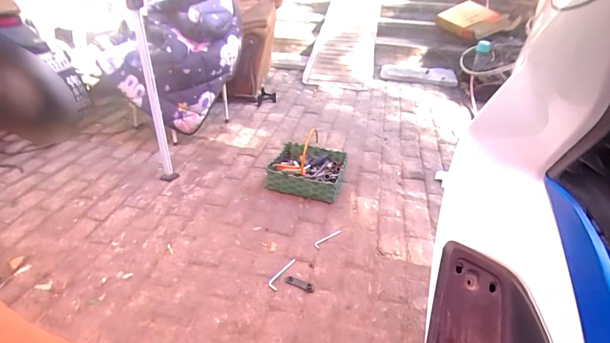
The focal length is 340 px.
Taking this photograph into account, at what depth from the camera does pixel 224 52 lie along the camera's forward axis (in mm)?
1701

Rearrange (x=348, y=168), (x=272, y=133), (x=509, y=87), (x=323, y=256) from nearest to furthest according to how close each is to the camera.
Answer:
(x=509, y=87), (x=323, y=256), (x=348, y=168), (x=272, y=133)

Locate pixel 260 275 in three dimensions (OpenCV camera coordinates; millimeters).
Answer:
(-146, 342, 1111)

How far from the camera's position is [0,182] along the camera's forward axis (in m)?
1.507

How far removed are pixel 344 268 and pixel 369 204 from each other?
0.391m

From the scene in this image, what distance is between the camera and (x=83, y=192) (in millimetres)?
1449

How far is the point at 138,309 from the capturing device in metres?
0.972

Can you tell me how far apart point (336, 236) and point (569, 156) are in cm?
102.1

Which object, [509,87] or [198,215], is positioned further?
[198,215]

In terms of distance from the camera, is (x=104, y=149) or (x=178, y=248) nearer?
(x=178, y=248)

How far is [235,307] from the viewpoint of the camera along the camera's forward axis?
101.2 cm

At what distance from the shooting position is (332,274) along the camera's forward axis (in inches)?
44.39

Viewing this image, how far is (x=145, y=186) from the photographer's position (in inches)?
59.75

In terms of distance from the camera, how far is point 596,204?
308mm

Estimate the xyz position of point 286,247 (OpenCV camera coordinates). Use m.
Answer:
(-0.067, 0.275, 1.229)

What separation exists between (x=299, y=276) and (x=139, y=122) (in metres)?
1.475

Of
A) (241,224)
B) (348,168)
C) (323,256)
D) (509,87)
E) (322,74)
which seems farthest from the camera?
(322,74)

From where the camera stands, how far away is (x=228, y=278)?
1.088 m

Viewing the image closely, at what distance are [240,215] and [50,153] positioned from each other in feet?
3.517

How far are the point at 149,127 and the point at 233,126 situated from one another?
478 millimetres

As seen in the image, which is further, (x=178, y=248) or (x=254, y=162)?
(x=254, y=162)

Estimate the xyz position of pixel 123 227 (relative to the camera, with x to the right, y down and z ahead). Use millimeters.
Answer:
(-678, 208, 1261)

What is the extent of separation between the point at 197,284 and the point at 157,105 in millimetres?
798
